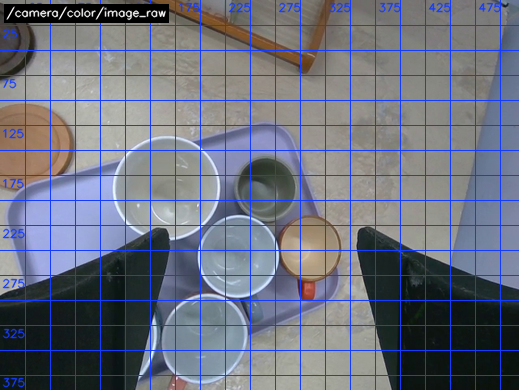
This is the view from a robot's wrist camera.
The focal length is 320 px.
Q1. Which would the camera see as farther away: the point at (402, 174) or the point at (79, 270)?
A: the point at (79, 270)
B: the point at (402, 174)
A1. B: the point at (402, 174)

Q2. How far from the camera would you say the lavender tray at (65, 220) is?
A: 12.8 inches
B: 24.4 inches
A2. A: 12.8 inches

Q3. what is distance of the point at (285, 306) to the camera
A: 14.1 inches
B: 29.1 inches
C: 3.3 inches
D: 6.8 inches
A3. A: 14.1 inches

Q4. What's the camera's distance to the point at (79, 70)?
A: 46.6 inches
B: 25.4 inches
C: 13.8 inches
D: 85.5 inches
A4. C: 13.8 inches

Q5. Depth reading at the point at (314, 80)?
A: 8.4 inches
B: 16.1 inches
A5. B: 16.1 inches

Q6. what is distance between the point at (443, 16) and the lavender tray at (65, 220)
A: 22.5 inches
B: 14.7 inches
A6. A: 22.5 inches

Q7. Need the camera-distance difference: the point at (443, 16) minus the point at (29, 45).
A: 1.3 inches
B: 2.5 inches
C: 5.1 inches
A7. C: 5.1 inches

